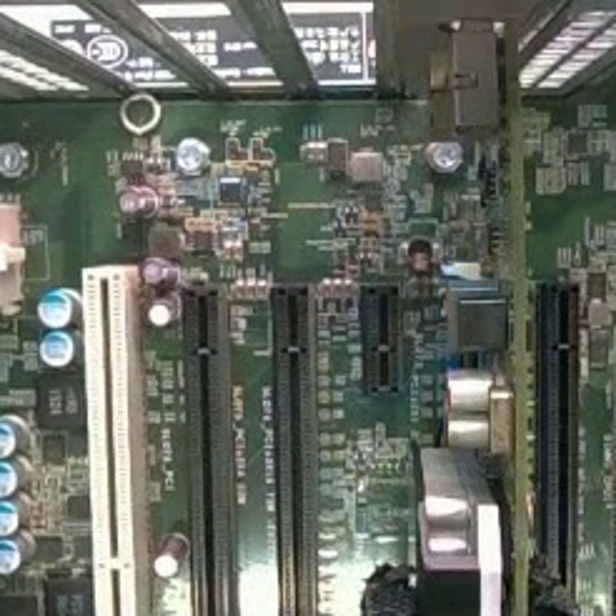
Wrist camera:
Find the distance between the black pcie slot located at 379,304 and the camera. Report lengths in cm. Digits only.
22.4

